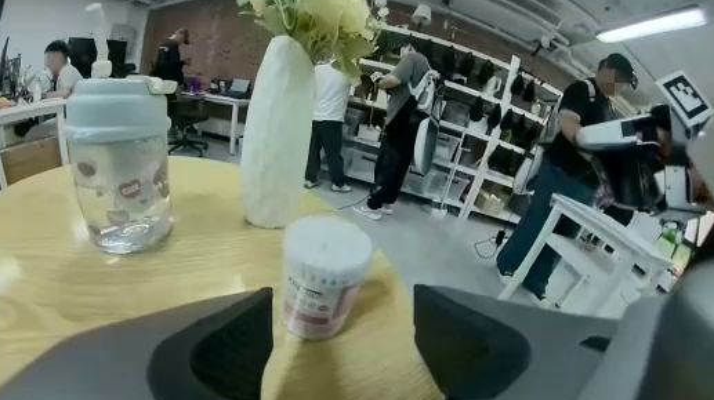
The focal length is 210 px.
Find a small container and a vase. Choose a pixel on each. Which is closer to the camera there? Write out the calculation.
Small container: at (329, 254), depth ~ 10.8 cm
Vase: at (282, 100), depth ~ 17.5 cm
Depths: 10.8 < 17.5
Closer to the camera: small container
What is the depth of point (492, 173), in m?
2.24
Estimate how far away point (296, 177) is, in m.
0.22
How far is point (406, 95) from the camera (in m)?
1.48
